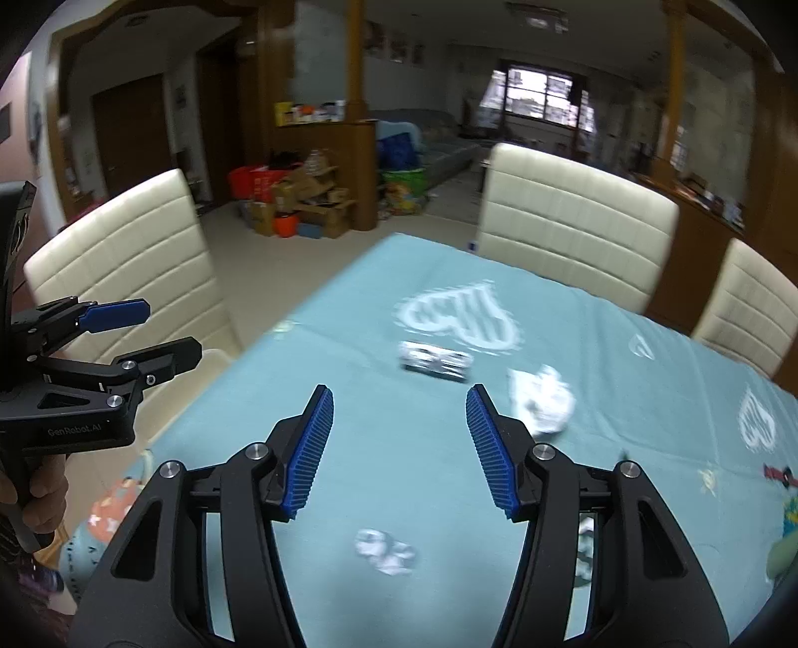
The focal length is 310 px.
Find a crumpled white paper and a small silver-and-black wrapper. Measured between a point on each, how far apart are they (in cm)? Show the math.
Crumpled white paper: pixel (544, 404), depth ≈ 27.1 cm
Small silver-and-black wrapper: pixel (434, 362), depth ≈ 32.3 cm
Difference across the image ≈ 11.2 cm
Depth difference = 32.3 - 27.1 = 5.2 cm
Straight-line distance = sqrt(difference across the image^2 + depth difference^2) = sqrt(11.2^2 + 5.2^2) = 12.3 cm
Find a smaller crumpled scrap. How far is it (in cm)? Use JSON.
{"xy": [384, 549], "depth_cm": 19.5}
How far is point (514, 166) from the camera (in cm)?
50.5
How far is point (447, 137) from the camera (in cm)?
434.0
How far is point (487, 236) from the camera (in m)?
0.597
